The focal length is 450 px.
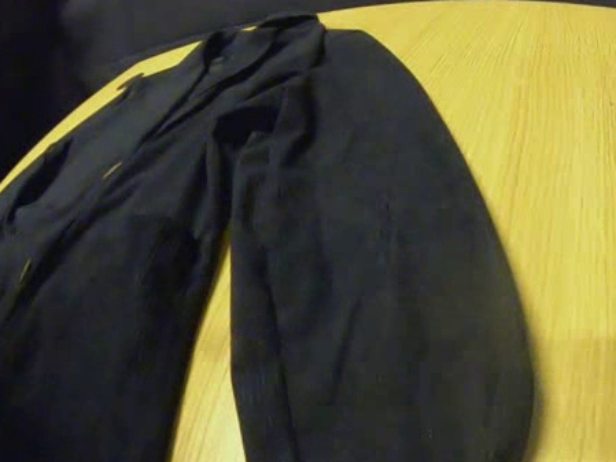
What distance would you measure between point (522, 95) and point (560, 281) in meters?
0.192

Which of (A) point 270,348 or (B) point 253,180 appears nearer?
(A) point 270,348

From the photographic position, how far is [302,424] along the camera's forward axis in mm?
145

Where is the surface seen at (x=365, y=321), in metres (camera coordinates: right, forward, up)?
(0.021, 0.165, -0.038)

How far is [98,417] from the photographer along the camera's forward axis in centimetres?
18.0

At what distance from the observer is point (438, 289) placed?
0.165 meters

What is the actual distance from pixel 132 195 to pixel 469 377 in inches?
10.40

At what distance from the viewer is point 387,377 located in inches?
5.73

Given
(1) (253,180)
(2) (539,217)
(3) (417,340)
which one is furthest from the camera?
(1) (253,180)

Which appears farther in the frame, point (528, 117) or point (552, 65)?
point (552, 65)

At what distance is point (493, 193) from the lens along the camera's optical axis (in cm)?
21.7

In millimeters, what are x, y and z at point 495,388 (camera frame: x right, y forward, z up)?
(60, 128, -57)

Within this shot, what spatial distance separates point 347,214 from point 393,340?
7.8 cm

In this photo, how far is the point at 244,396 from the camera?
0.159 m

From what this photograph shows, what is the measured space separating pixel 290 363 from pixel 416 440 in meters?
0.059

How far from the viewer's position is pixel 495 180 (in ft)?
0.738

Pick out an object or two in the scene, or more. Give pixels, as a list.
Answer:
- black garment [74, 280]

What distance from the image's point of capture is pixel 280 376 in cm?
16.1
